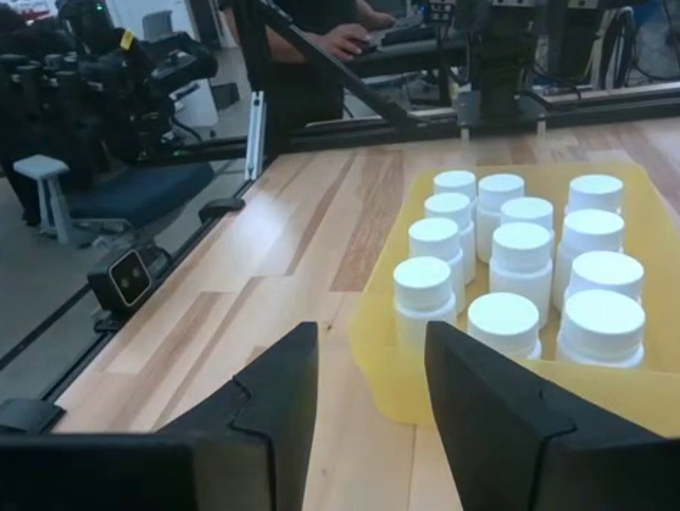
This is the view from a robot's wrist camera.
Q1. Tell me which of the surface at x=587, y=269 and the surface at x=585, y=102 is more distant from the lens.
A1. surface at x=585, y=102

Q2. The surface at x=163, y=285 and the surface at x=42, y=140: which of them is farther from the lens?
A2. surface at x=42, y=140

Q3. In this picture, how far from the camera is the surface at x=256, y=98 (inches)? Number only.
A3. 29.3

Q4. How much is the distance from the surface at x=375, y=370 to the surface at x=587, y=269 (inches)? Number only.
A4. 5.2

Q5. How far back from the lens is the surface at x=375, y=370 (inches)? Number only.
A5. 10.3

Q6. Find the depth of the surface at x=365, y=428. Use inches. Number only.
A6. 11.2

Q7. In three-dimensional space, how far apart are the surface at x=163, y=285 and the surface at x=256, y=98 (inches)? Number only.
A7. 15.4

